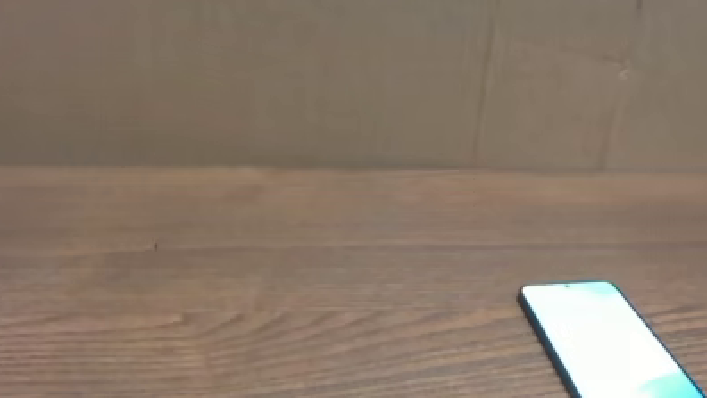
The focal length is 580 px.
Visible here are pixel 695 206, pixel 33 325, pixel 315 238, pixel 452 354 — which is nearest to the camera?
pixel 452 354

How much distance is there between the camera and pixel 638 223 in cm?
51.6

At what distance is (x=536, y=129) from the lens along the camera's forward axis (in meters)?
0.61

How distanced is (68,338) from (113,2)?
0.33m

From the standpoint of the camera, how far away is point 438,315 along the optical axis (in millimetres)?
392

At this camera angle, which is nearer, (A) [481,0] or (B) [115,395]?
(B) [115,395]

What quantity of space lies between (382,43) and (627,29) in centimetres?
24.3

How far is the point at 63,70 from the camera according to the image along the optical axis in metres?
0.59

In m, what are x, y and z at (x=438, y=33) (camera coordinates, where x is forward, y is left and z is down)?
(0.569, -0.083, -0.159)

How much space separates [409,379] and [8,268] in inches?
12.19

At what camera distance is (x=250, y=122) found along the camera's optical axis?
0.61 meters

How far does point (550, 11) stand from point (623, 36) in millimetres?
82

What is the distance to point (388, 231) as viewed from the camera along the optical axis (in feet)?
1.64

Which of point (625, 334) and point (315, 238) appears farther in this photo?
point (315, 238)

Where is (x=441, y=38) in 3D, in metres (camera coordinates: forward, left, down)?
(0.570, -0.087, -0.155)

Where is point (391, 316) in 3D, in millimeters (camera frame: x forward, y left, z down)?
(390, -27, 80)

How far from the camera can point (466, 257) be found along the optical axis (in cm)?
46.1

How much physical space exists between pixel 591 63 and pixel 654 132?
0.11 meters

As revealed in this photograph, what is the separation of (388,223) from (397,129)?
0.14 meters

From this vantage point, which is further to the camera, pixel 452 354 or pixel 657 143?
pixel 657 143

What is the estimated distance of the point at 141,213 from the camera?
1.710ft

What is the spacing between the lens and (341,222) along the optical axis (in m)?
0.51

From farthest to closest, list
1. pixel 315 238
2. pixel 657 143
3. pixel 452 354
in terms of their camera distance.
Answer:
pixel 657 143 → pixel 315 238 → pixel 452 354
